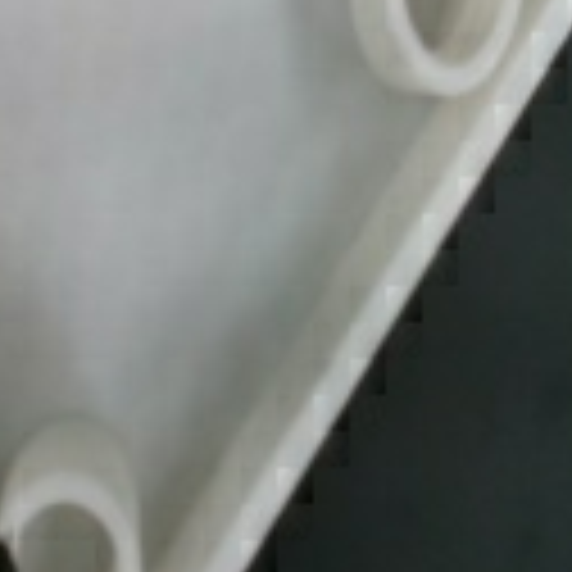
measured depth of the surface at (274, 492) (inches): 6.4
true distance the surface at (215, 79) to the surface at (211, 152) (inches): 0.4
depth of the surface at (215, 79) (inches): 7.0
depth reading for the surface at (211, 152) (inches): 7.0
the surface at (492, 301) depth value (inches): 7.9
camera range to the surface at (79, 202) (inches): 6.8
